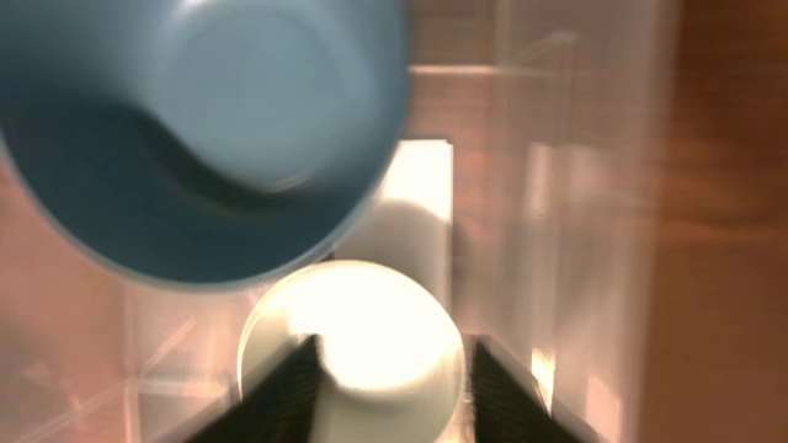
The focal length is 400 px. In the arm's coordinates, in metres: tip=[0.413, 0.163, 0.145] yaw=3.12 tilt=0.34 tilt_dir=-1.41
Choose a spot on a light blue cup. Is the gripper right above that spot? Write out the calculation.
Light blue cup: pixel (203, 112)
Going straight down, the gripper lands at: (408, 253)
Error right in the image ≈ -0.123 m
Error up in the image ≈ 0.085 m
Image right, in the arm's axes = (cos(yaw), sin(yaw)) = (cos(3.12), sin(3.12)) = (-1.000, 0.022)
Image up, in the arm's axes = (-sin(yaw), cos(yaw)) = (-0.022, -1.000)
Move = error right × image right + error up × image up = -0.123 × (-1.000, 0.022) + 0.085 × (-0.022, -1.000) = (0.121, -0.088) m
Goal = tip + move = (0.413, 0.163) + (0.121, -0.088) = (0.534, 0.075) m
Length of the move = √(0.121² + (-0.088)²) = 0.150 m
Lined up (within 0.02 m)? 0.150 ≥ 0.02, so no
